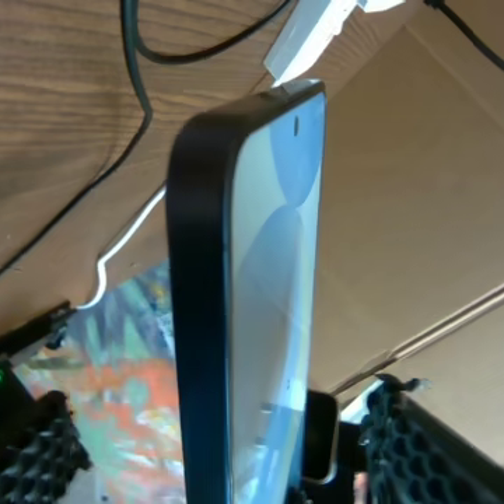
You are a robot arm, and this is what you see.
Query: My fingers vs the white plug at (314, 23): how far apart, left to right?
Result: Right: 0.084 metres
Query: What advance is still needed to bring the fingertips level with the white plug at (314, 23)?
Result: ~0.325 metres
